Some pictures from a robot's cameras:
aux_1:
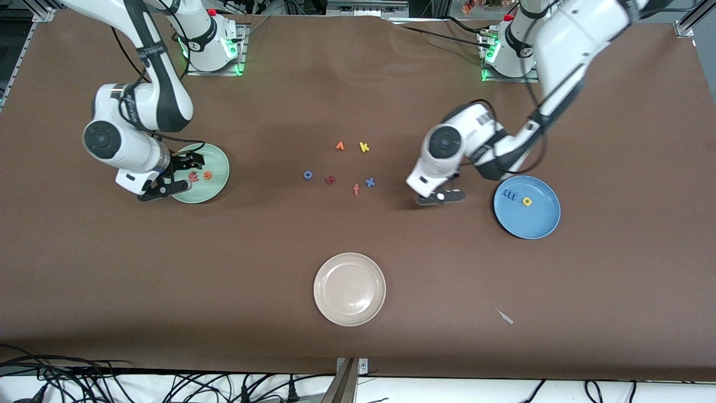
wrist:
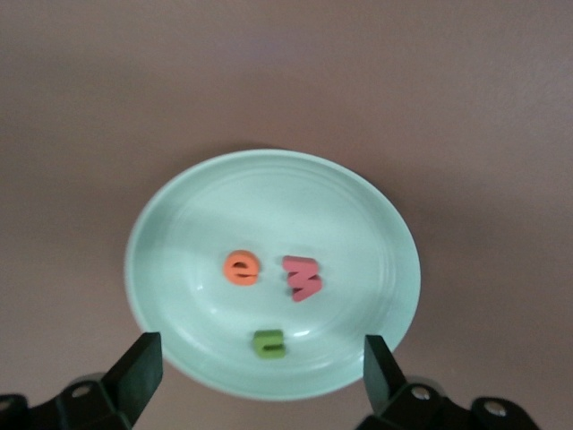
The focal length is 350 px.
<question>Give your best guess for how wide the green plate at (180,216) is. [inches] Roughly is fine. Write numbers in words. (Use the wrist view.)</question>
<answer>Eight inches</answer>
